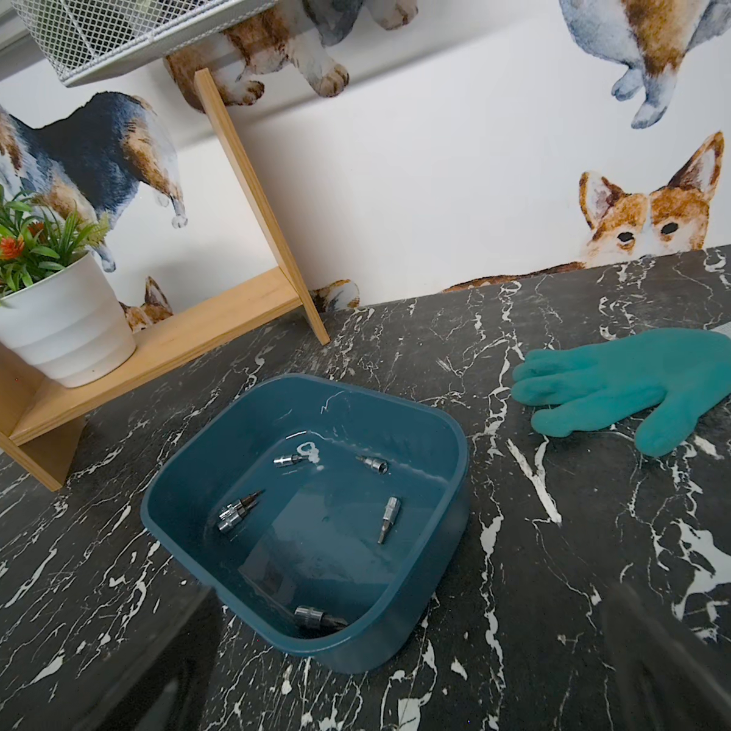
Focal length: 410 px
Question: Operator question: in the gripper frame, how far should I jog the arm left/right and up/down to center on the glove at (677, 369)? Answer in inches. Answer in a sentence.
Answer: In the end effector's frame, pointing the fingers straight at the glove at (677, 369) calls for a shift of 8.1 in to the right and 2.2 in down.

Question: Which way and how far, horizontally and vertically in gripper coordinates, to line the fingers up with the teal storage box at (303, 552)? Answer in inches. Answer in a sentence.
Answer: To line the gripper up with the teal storage box at (303, 552) in its own frame, it should move 3.4 in to the left and 6.7 in down.

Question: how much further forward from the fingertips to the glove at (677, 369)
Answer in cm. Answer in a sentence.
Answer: The fingertips would come level with the glove at (677, 369) after a forward move of 23.0 cm.

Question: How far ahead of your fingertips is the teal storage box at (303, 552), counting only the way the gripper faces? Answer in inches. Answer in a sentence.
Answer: The along-axis distance from the fingertips to the teal storage box at (303, 552) works out to 6.3 in.

